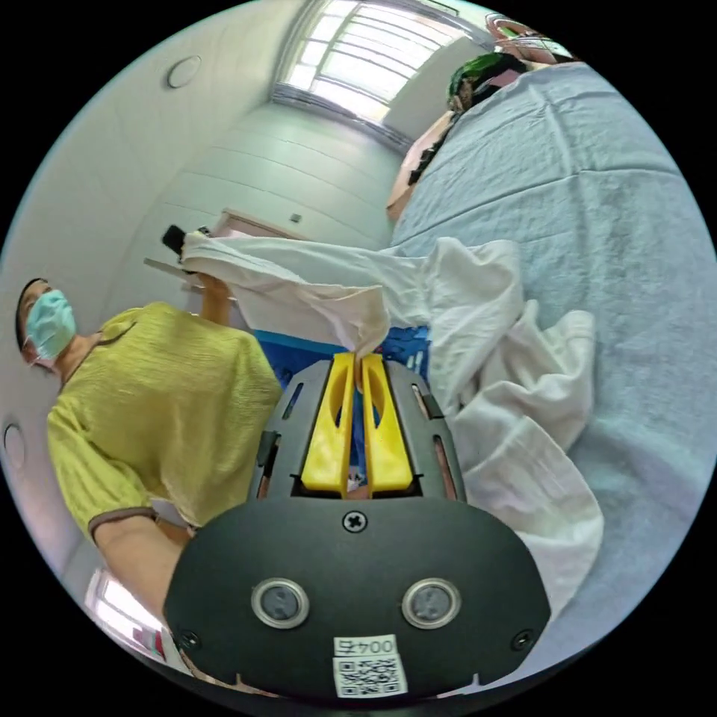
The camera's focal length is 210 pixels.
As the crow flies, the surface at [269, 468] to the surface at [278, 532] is 0.026 metres.
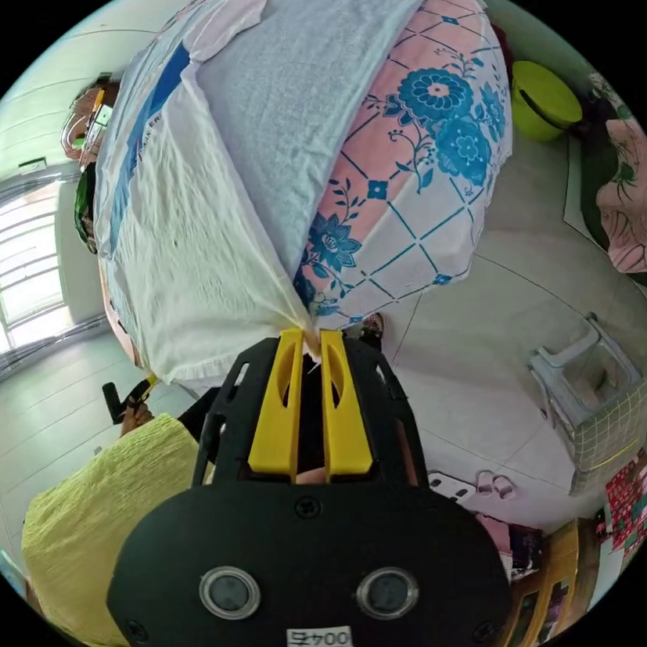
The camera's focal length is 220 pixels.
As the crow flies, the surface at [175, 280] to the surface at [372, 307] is 0.321 metres.
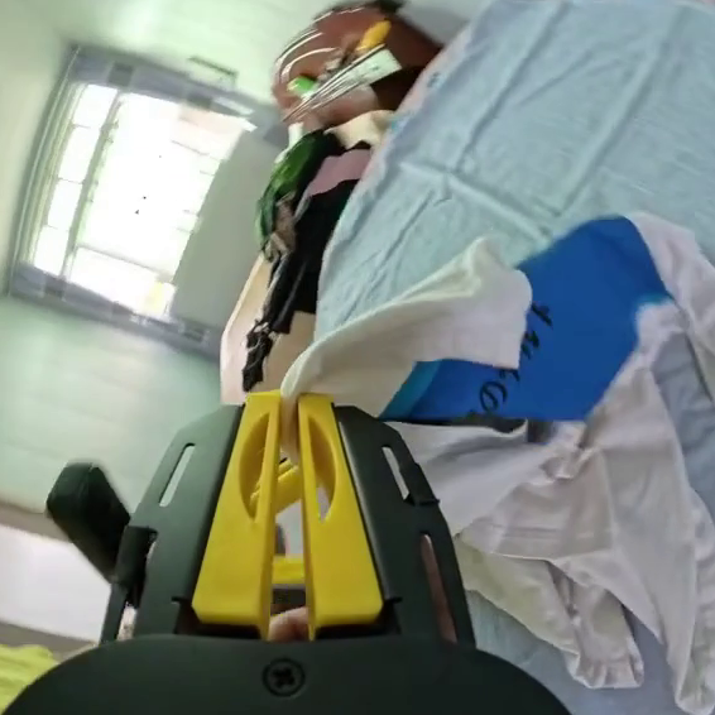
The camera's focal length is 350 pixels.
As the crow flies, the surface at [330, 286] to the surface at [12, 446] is 2.721 metres.
